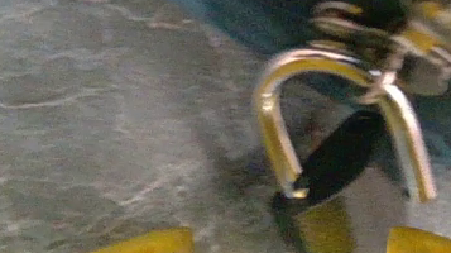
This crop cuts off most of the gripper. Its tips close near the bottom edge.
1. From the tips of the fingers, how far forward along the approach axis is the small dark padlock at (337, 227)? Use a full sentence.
Measured along the approach axis, the fingertips are short of the small dark padlock at (337, 227) by 1.8 cm.
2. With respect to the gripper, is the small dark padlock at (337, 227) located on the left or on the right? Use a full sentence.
The lateral correction needed for the small dark padlock at (337, 227) is to the right.
